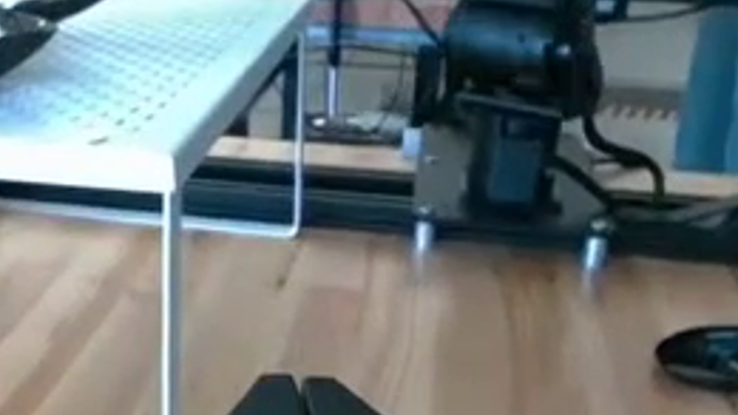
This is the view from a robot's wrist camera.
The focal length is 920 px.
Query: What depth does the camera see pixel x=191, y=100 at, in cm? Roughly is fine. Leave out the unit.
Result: 34
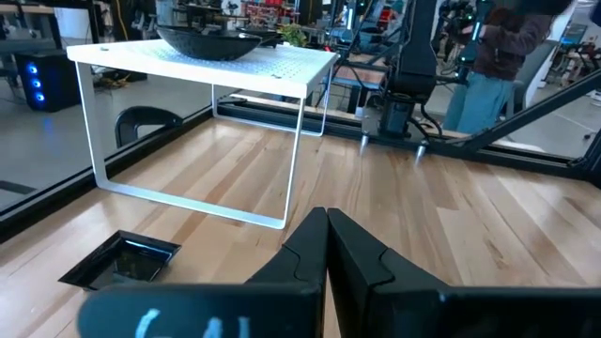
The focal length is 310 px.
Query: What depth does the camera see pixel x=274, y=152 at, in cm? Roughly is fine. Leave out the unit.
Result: 50
